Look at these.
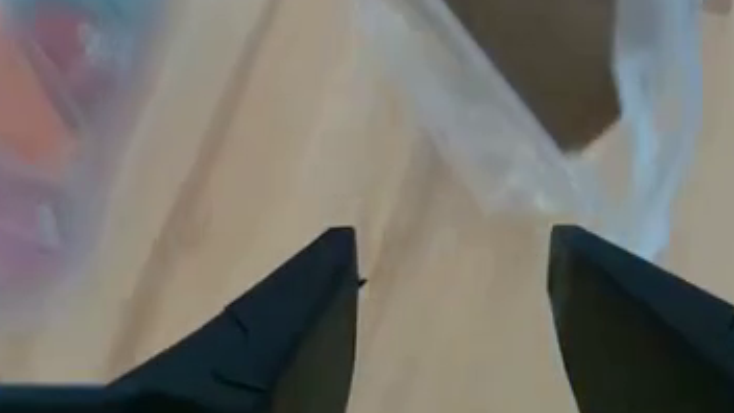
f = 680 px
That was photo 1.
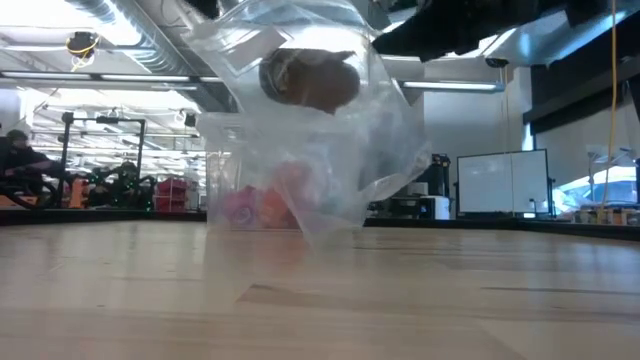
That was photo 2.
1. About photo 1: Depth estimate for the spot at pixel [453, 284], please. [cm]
The spot at pixel [453, 284] sits about 30.9 centimetres away.
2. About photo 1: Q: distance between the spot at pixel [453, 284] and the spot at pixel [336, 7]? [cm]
It's about 15.9 centimetres.
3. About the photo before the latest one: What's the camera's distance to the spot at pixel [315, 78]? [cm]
Close to 34.7 centimetres.
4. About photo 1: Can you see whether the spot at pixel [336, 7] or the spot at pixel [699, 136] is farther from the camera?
The spot at pixel [336, 7] is more distant.
